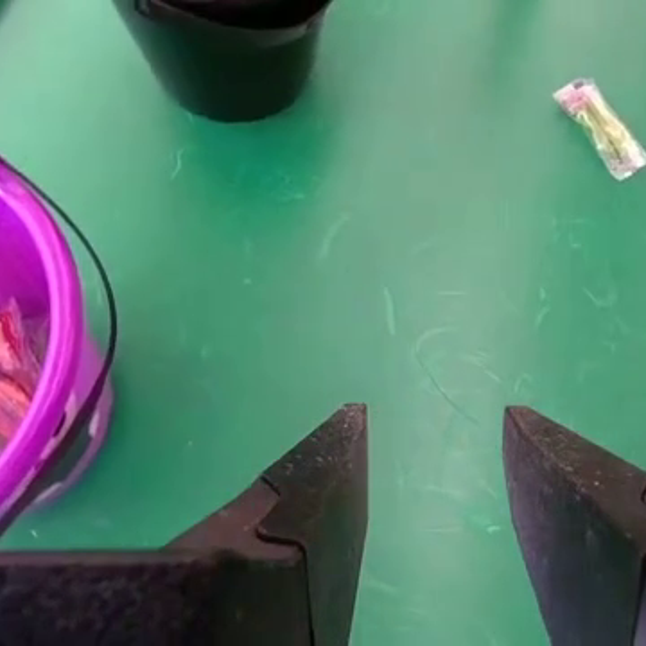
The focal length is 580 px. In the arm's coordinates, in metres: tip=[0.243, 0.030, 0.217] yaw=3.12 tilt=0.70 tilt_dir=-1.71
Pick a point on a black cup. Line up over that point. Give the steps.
Black cup: at (230, 52)
Going straight down, the gripper lands at: (366, 502)
Offset right in the image ≈ -0.081 m
Offset up in the image ≈ 0.225 m
Image right, in the arm's axes = (cos(yaw), sin(yaw)) = (cos(3.12), sin(3.12)) = (-1.000, 0.022)
Image up, in the arm's axes = (-sin(yaw), cos(yaw)) = (-0.022, -1.000)
Move = offset right * image right + offset up * image up = -0.081 * (-1.000, 0.022) + 0.225 * (-0.022, -1.000) = (0.076, -0.227) m
Goal = tip + move = (0.243, 0.030) + (0.076, -0.227) = (0.319, -0.197) m
Length of the move = sqrt(0.076^2 + (-0.227)^2) = 0.239 m
Already lined up (within 0.02 m)? 0.239 >= 0.02, so no
